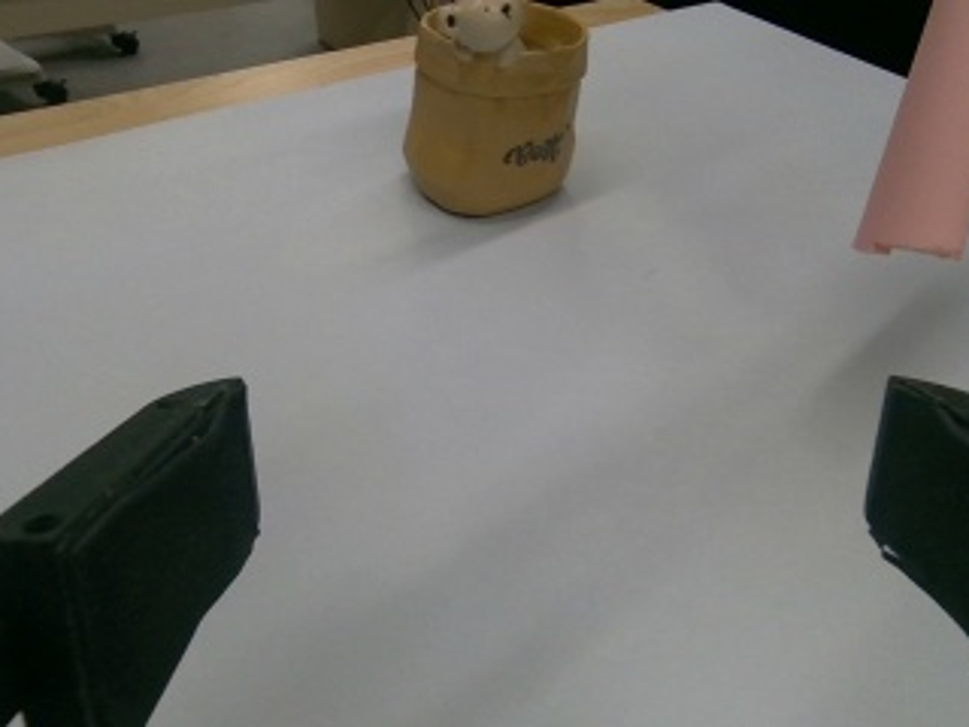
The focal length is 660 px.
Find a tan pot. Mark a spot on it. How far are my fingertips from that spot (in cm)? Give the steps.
Where the fingertips would meet: pixel (547, 407), depth ~ 11.4 cm
Tan pot: pixel (492, 113), depth ~ 28.6 cm
Forward = object depth - fingertip depth = 28.6 - 11.4 = 17.2 cm
Right of the fingertips ~ -0.9 cm
Down from the fingertips ~ -11.7 cm
Total distance = sqrt(forward**2 + right**2 + down**2) = sqrt(17.2**2 + (-0.9)**2 + (-11.7)**2) = 20.8 cm
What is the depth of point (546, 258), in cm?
30.4
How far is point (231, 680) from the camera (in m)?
0.165
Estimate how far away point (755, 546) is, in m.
0.206
